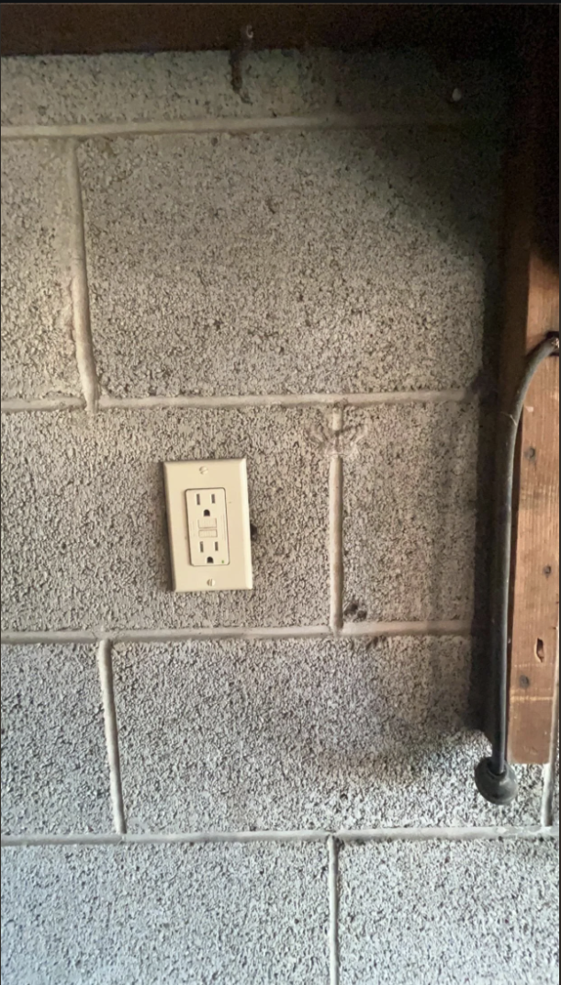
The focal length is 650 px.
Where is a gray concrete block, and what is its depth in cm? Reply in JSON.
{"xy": [302, 738], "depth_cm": 60.2}
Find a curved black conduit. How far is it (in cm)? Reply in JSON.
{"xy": [499, 766], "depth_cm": 55.8}
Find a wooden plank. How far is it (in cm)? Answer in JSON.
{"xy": [535, 413], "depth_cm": 53.0}
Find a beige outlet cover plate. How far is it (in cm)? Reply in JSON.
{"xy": [208, 525], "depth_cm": 57.8}
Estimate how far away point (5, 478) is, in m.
0.59
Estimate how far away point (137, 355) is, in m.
0.57
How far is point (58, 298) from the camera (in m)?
0.57
